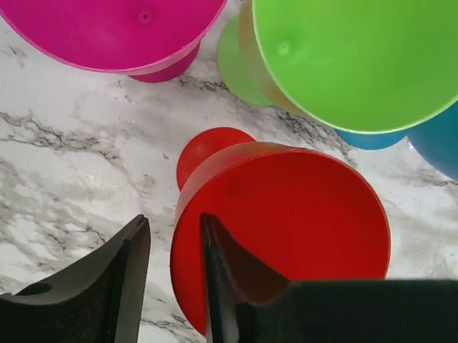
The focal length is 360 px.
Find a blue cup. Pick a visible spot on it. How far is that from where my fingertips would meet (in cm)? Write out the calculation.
Where the fingertips would meet: at (174, 221), depth ≈ 14.9 cm
Blue cup: at (373, 142), depth ≈ 28.5 cm
Forward = object depth − fingertip depth = 28.5 − 14.9 = 13.6 cm
Right of the fingertips ≈ 15.3 cm
Down from the fingertips ≈ -4.6 cm
Distance = √(forward² + right² + down²) = √(13.6² + 15.3² + (-4.6)²) = 21.0 cm
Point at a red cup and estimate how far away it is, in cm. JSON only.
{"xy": [293, 204], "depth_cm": 16.3}
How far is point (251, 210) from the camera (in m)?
0.172
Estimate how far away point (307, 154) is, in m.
0.139
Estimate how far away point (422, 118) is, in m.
0.119
